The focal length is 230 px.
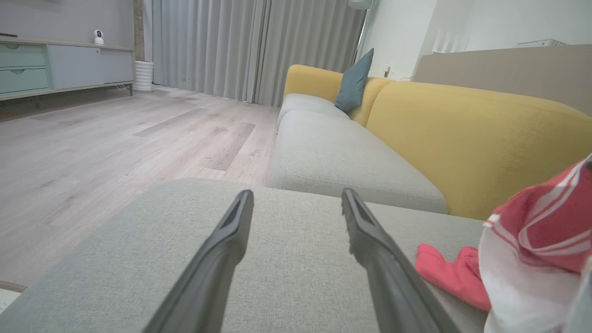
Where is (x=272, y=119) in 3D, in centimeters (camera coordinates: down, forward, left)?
(-68.8, 271.2, 28.9)

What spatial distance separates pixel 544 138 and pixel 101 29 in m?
3.52

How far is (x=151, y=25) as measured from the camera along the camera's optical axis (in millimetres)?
3109

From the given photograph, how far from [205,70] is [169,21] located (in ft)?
2.60

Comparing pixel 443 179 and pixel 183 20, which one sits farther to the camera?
pixel 183 20

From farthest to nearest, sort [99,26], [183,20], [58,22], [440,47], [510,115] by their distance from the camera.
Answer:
[183,20], [99,26], [58,22], [440,47], [510,115]

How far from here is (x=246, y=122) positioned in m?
2.38

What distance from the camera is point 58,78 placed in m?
1.59

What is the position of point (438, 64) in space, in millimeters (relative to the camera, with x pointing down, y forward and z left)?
(-735, 1437, -925)

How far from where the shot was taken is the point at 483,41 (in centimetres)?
139.6

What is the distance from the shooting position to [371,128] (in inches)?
60.43

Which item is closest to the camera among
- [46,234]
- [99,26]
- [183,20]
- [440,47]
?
[46,234]

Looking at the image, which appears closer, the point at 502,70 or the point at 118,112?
the point at 502,70

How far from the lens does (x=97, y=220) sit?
772 millimetres

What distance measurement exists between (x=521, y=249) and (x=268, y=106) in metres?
3.59

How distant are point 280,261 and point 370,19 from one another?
359.5cm

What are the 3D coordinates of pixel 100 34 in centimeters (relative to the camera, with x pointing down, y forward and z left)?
(-145.5, 219.1, 200.9)

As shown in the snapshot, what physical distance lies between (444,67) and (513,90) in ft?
1.86

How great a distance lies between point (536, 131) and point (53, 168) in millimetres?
1798

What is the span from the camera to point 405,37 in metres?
1.89

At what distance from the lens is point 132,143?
54.72 inches

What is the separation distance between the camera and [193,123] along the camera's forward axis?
2.02 m

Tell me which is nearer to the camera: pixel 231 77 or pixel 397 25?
pixel 397 25
